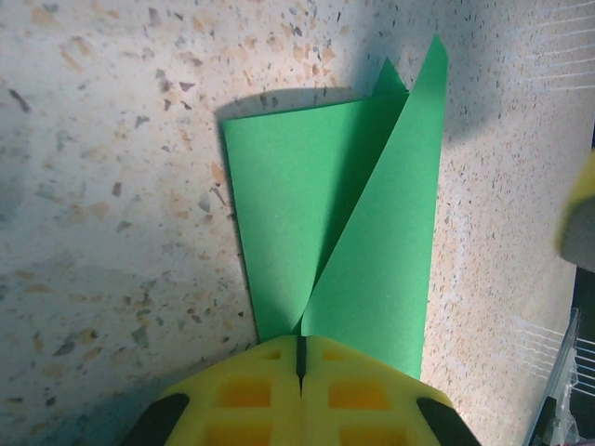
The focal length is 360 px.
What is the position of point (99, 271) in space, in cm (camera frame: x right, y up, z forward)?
(-3.3, -0.8, 6.0)

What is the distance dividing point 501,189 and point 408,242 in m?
0.14

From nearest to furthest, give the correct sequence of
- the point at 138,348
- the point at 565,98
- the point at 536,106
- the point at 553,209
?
1. the point at 138,348
2. the point at 536,106
3. the point at 565,98
4. the point at 553,209

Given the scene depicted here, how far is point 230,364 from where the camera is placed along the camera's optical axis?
73mm

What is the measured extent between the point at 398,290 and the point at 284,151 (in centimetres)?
5.5

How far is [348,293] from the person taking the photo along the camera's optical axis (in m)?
0.10

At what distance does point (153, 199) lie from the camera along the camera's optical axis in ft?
0.21

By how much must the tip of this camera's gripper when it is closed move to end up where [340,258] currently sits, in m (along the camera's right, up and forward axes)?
(0.010, 0.025, 0.003)

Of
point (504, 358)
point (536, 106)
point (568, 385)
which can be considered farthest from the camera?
point (568, 385)

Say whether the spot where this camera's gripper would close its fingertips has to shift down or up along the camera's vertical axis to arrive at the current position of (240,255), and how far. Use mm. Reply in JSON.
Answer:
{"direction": "up", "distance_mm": 27}

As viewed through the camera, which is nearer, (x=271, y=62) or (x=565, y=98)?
(x=271, y=62)

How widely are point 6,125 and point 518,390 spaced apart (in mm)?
414

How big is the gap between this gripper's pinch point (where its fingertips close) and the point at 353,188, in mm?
46

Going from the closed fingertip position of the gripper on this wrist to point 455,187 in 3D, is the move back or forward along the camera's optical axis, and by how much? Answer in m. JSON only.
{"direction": "forward", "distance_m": 0.069}

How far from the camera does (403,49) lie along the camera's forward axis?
11.7 cm

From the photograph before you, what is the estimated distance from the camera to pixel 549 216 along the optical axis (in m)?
0.33

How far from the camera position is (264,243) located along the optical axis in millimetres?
82

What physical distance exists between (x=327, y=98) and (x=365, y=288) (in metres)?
0.05

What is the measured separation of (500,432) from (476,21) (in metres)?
0.32

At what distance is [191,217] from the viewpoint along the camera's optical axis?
7.1 centimetres

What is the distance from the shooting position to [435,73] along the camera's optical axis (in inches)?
3.87

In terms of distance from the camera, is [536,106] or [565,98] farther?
[565,98]

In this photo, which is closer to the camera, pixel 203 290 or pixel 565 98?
pixel 203 290

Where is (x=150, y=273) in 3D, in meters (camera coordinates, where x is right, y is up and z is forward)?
(-0.027, -0.009, 0.066)

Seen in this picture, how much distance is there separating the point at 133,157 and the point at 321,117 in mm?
45

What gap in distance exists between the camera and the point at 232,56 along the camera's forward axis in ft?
0.24

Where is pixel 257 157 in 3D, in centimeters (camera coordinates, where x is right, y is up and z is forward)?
(-0.8, 1.4, 7.7)
